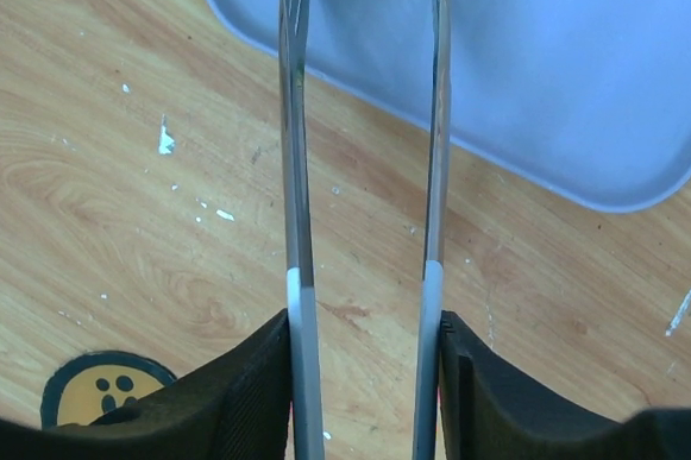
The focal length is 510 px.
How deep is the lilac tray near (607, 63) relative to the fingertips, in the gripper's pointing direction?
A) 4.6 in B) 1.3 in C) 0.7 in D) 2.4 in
A)
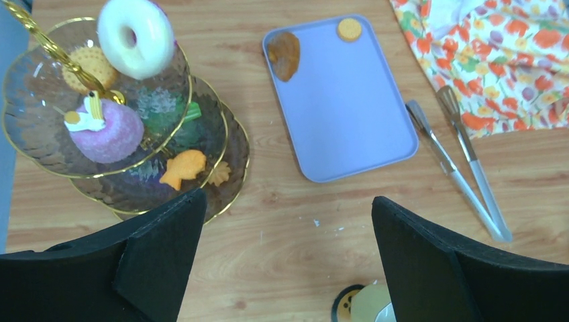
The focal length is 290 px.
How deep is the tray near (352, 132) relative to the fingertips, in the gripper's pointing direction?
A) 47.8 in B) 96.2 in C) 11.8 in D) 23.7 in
C)
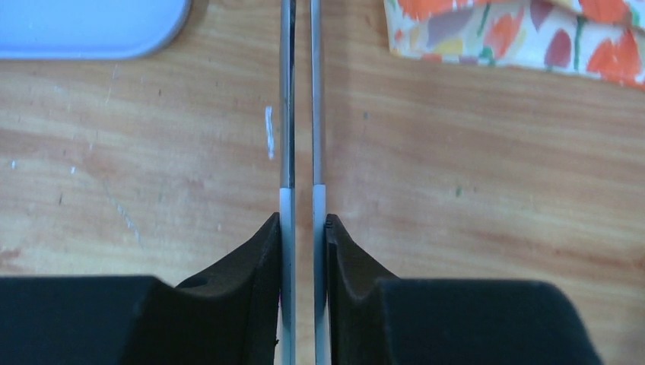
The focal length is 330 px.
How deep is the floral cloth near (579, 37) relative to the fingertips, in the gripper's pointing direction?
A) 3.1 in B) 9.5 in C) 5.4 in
A)
